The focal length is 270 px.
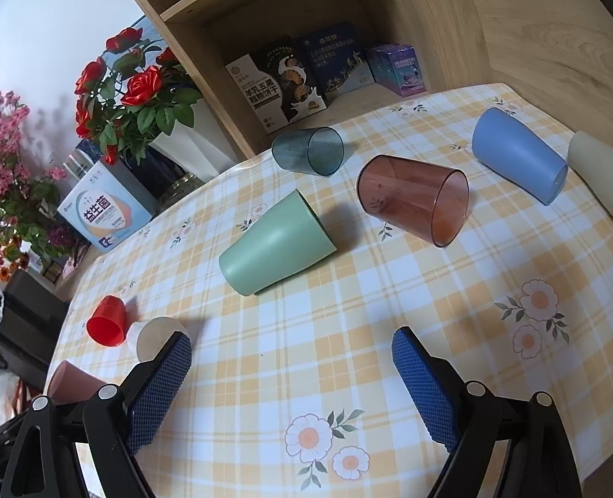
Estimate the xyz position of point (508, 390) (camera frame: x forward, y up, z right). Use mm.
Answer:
(132, -94, 143)

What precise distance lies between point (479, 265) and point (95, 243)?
0.97 meters

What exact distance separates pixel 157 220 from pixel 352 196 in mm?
471

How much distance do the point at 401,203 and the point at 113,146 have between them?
1.767 feet

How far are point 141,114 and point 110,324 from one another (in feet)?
1.18

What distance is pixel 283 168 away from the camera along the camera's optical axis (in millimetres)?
425

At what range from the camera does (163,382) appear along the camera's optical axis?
8.2 cm

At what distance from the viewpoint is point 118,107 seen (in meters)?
0.35

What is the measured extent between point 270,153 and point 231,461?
0.49 metres

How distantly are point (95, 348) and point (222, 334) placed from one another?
32.1 cm

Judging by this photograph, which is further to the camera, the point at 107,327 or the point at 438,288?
the point at 107,327

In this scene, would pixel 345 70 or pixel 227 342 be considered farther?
pixel 345 70

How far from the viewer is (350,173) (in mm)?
366

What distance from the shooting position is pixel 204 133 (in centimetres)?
46.7

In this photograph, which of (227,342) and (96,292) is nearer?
(227,342)

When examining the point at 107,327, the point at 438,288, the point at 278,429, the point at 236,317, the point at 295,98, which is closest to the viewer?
the point at 278,429

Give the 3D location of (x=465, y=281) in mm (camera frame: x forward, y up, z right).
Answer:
(201, -26, 134)

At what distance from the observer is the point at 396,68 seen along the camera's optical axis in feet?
1.56

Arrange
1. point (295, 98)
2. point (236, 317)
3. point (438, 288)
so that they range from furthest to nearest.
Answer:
point (295, 98)
point (236, 317)
point (438, 288)

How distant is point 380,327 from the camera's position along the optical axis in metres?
0.21

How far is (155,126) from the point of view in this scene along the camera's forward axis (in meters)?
0.41

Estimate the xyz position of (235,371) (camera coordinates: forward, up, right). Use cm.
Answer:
(23.5, -11.6, -6.7)

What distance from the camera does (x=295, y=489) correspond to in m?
0.14
